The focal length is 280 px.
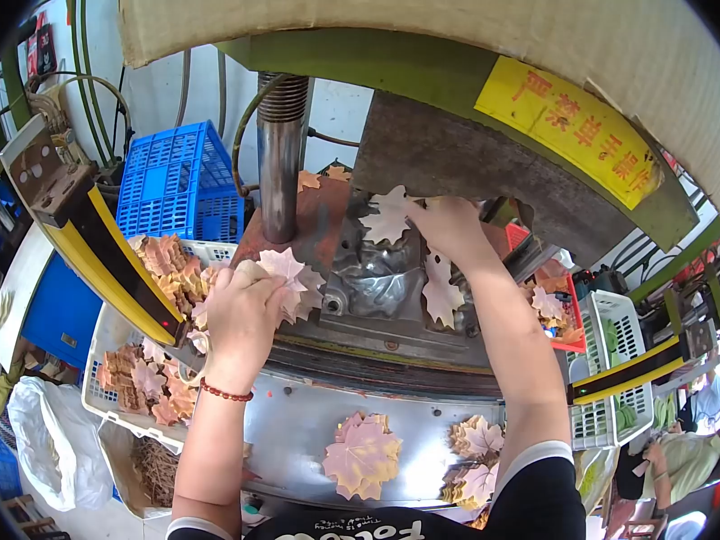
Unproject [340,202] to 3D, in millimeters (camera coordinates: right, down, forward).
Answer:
(-34, -114, 457)

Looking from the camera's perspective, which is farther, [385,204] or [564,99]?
[385,204]

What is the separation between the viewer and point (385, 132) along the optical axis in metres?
0.123

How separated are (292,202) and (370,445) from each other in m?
0.335

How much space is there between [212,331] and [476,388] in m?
0.403

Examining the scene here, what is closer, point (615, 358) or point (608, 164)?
point (608, 164)

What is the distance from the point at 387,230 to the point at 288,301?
161 mm

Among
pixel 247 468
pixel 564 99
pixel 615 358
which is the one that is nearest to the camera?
pixel 564 99

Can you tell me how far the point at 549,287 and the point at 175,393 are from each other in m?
0.861

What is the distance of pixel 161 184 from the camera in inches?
23.63

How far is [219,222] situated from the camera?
3.740ft

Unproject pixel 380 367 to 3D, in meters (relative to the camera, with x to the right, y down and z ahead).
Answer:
(0.029, 0.141, 0.384)

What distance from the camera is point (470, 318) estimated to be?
1.072 ft

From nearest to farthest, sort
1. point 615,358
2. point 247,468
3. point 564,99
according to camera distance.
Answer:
point 564,99 < point 247,468 < point 615,358

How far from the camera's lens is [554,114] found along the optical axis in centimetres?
8.0

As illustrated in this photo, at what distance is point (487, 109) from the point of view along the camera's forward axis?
0.292ft

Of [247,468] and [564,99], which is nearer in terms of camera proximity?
[564,99]

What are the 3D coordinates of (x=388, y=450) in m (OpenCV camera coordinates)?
(0.037, 0.237, 0.308)

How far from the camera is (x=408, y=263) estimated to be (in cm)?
33.7

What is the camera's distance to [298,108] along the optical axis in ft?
0.756

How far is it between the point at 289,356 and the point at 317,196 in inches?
10.33

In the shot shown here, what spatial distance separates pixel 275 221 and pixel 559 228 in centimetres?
33.0

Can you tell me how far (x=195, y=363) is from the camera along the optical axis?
1.028 ft
